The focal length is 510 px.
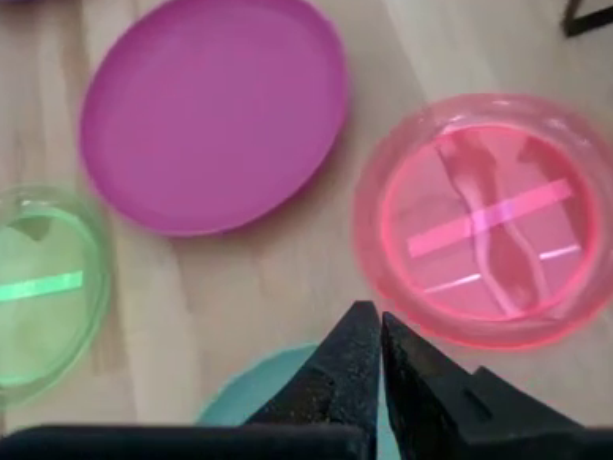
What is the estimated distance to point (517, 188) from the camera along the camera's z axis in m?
0.303

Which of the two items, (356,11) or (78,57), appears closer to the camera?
(356,11)

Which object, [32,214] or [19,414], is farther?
[32,214]

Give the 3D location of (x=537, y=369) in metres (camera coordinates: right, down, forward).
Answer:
(0.125, 0.075, 0.271)

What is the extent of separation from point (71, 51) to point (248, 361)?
0.298m

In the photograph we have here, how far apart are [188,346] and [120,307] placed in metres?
0.058

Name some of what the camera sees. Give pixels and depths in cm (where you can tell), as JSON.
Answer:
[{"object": "teal plate", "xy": [283, 375]}, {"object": "pink-red plate", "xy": [495, 222], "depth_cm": 30.0}]

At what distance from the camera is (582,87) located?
0.312 m

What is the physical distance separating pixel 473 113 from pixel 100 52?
296mm

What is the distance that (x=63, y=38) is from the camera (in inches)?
16.95

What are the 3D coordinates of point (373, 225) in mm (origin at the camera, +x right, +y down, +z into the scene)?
(42, -3, 317)

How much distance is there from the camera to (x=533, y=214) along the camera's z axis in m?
0.296

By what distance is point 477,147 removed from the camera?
31.6cm

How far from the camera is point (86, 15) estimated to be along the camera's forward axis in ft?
1.419

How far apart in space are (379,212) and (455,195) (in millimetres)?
47

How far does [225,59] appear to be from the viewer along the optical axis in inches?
14.72

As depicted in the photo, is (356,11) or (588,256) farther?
(356,11)

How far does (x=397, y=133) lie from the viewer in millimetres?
332
